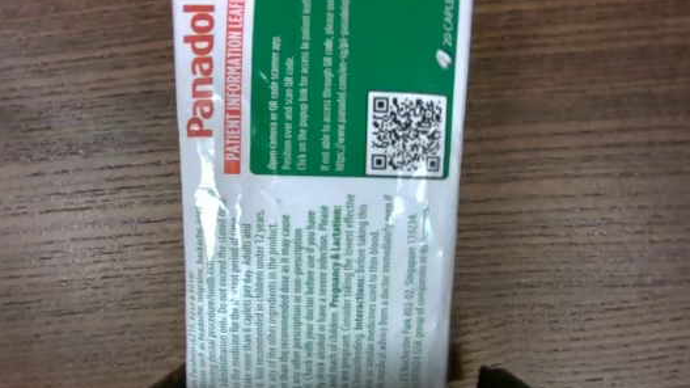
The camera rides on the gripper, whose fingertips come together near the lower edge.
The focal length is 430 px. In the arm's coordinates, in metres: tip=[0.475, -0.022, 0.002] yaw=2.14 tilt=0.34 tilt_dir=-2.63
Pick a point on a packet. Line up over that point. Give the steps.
Packet: pixel (321, 75)
Where the gripper would land: (350, 385)
Gap right in the image ≈ -0.005 m
Gap up in the image ≈ 0.063 m
Image right, in the arm's axes = (cos(yaw), sin(yaw)) = (cos(2.14), sin(2.14)) = (-0.539, 0.842)
Image up, in the arm's axes = (-sin(yaw), cos(yaw)) = (-0.842, -0.539)
Move = gap right · image right + gap up · image up = -0.005 · (-0.539, 0.842) + 0.063 · (-0.842, -0.539) = (-0.050, -0.038) m
Target = tip + move = (0.475, -0.022) + (-0.050, -0.038) = (0.425, -0.060) m
Distance to move = √((-0.050)² + (-0.038)²) = 0.063 m
Lined up already (within 0.02 m)? 0.063 ≥ 0.02, so no
